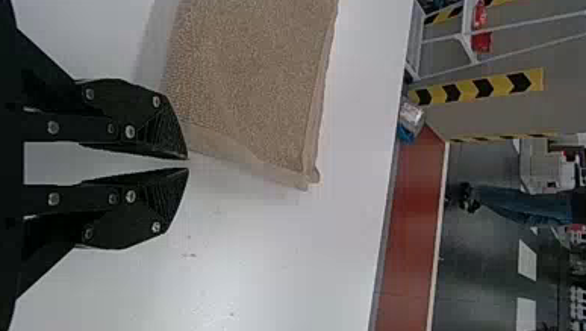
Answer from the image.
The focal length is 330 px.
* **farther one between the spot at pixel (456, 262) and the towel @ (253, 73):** The spot at pixel (456, 262)
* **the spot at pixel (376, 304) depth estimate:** 2.015 m
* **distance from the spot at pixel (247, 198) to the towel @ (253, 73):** 0.105 m
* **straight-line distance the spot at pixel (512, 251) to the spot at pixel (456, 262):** 2.786 m
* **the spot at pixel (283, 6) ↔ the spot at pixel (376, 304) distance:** 2.056 m
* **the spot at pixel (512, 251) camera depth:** 5.117 m
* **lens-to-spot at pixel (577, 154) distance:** 7.837 m
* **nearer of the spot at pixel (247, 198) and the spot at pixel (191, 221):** The spot at pixel (191, 221)
